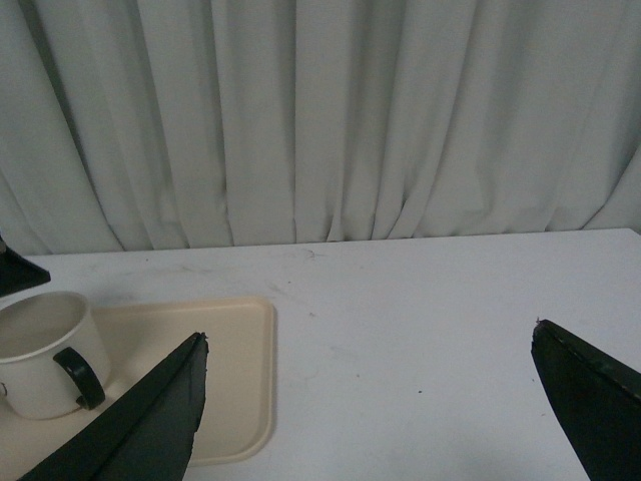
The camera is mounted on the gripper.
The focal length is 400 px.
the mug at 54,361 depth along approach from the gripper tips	16.9 cm.
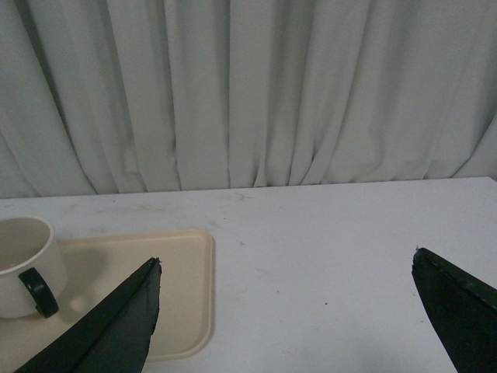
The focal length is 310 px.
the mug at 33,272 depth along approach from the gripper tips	16.5 cm.
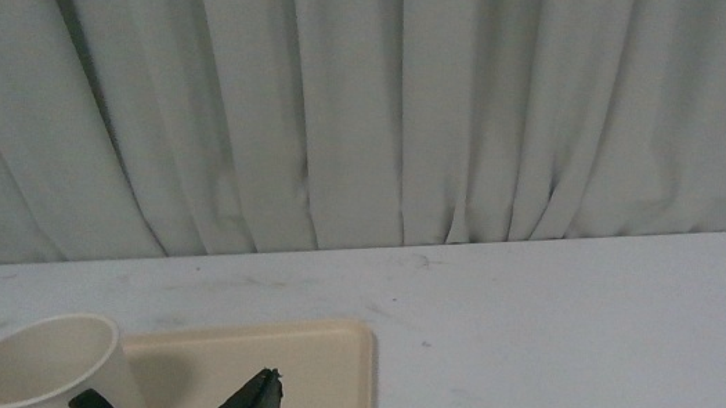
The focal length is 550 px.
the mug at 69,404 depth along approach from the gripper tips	17.0 cm.
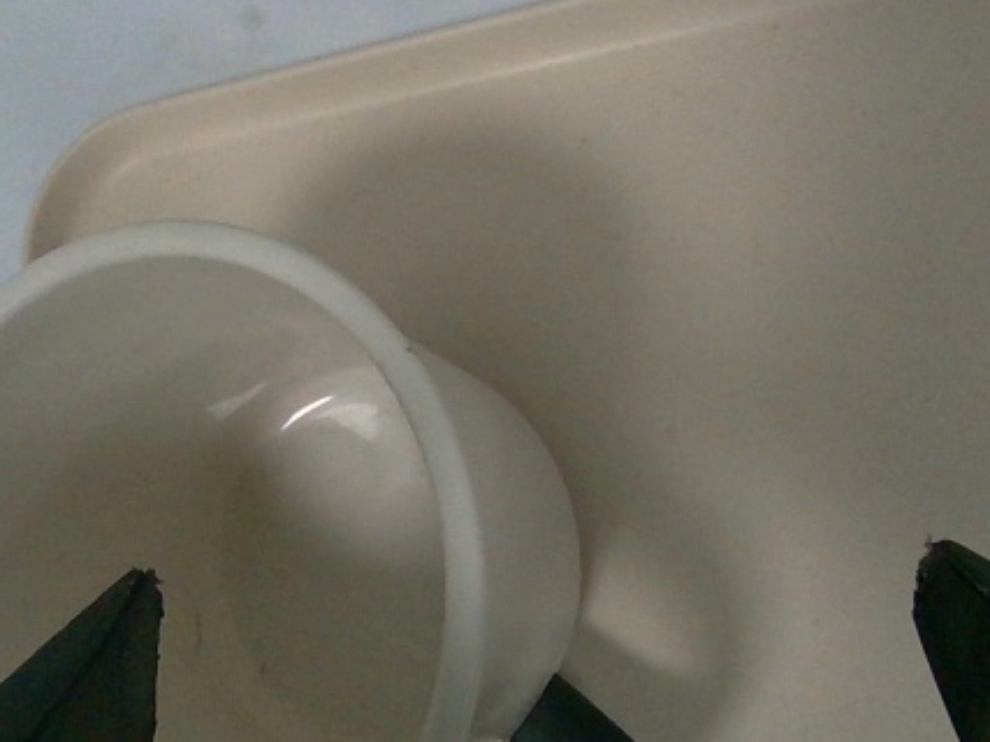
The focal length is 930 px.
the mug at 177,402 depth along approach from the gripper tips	7.9 cm.
